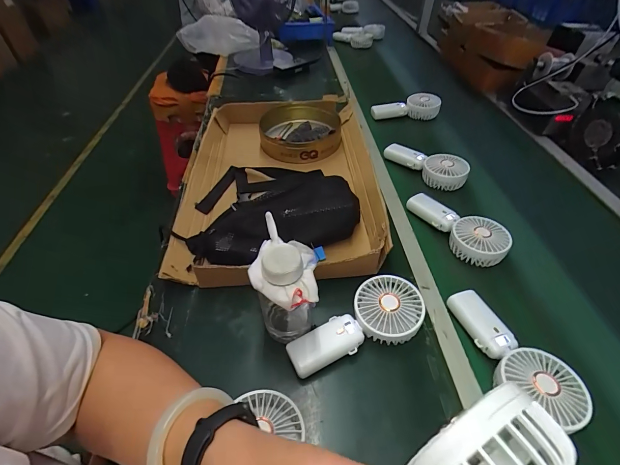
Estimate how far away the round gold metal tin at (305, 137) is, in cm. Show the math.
Edges: (259, 133), (341, 133)
Physical size ≈ 19.7 cm
Size in pixels = 341 - 259 = 82 px
Focal length ≈ 320 px
Distance = focal length * physical size / size in pixels = 320 * 19.7 / 82 = 76.9 cm
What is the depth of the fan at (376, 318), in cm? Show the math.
Edges: (285, 347), (422, 297)
Physical size ≈ 18.8 cm
Size in pixels = sqrt((422 - 285)^2 + (347 - 297)^2) = 146 px
Distance = focal length * physical size / size in pixels = 320 * 18.8 / 146 = 41.2 cm
